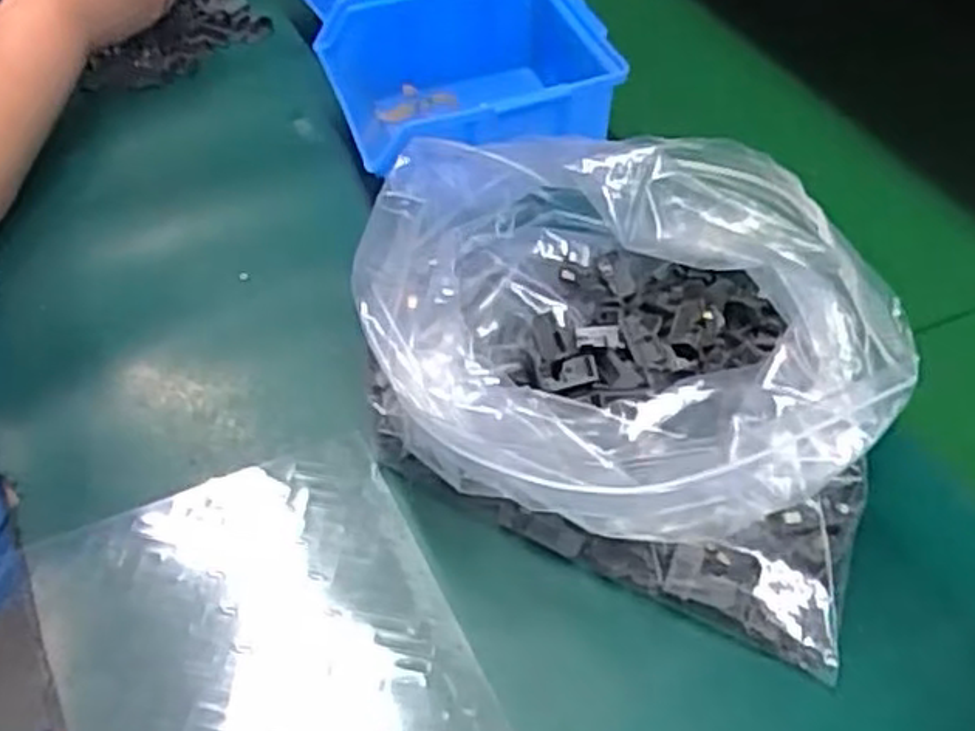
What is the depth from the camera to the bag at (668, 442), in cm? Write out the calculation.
Edges: (359, 240), (868, 481)
Physical size across the view: about 21.6 cm
Apparent size = sqrt((868 - 359)^2 + (481 - 240)^2) = 563 px
Focal length: about 990 px
Distance from the camera = focal length * physical size / apparent size = 990 * 21.6 / 563 = 38.0 cm
